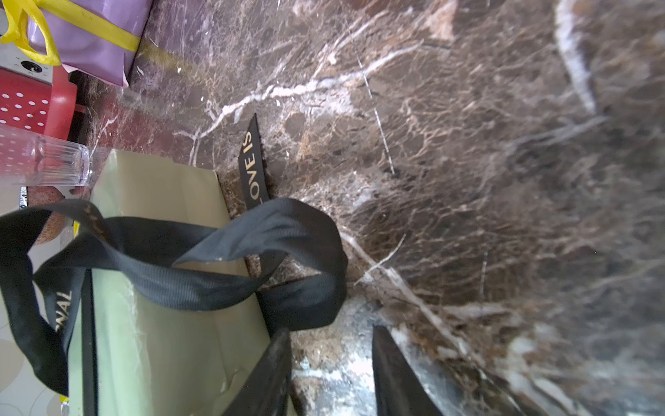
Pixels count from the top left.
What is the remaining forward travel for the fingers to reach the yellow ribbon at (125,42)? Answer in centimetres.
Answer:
25.6 centimetres
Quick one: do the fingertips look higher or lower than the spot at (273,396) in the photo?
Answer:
higher
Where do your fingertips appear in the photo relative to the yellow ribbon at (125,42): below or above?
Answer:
below
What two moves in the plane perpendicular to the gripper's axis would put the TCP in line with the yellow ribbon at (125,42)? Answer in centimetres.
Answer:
left: 24.1 centimetres, up: 12.6 centimetres
